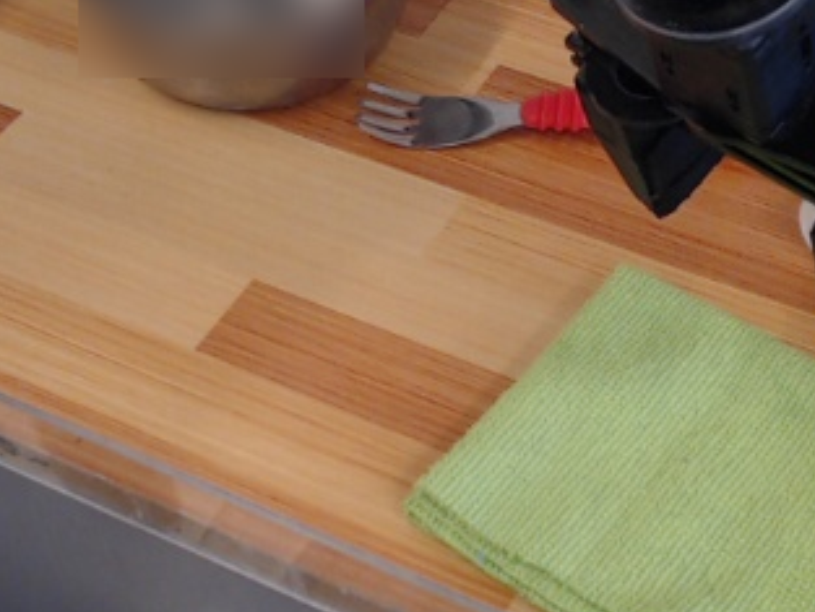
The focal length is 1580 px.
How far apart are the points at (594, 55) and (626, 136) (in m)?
0.019
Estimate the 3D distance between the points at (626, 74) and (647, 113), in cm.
1.2
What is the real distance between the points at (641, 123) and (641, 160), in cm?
1.5
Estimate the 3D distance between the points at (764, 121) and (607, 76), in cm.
5.3
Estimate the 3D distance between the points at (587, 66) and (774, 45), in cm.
6.8
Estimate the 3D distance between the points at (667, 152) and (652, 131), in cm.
1.3
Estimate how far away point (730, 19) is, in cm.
27.2
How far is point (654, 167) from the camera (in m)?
0.368
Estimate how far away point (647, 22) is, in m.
0.277
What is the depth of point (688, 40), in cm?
27.6
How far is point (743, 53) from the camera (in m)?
0.284
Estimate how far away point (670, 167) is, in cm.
37.4
